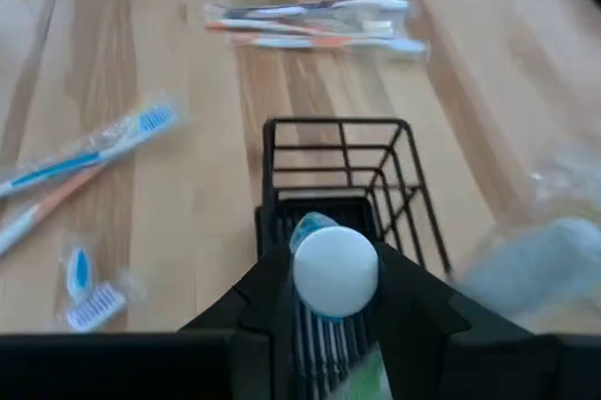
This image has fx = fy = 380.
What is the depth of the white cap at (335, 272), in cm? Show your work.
Physical size ≈ 2.3 cm
Endpoints: (335, 226), (335, 317)
Size in the image = 317 − 226 = 91 px
Distance = focal length × physical size / size in the image = 380 × 2.3 / 91 = 9.6 cm
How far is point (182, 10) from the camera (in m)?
0.386
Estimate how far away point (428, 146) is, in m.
0.311
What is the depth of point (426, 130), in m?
0.320
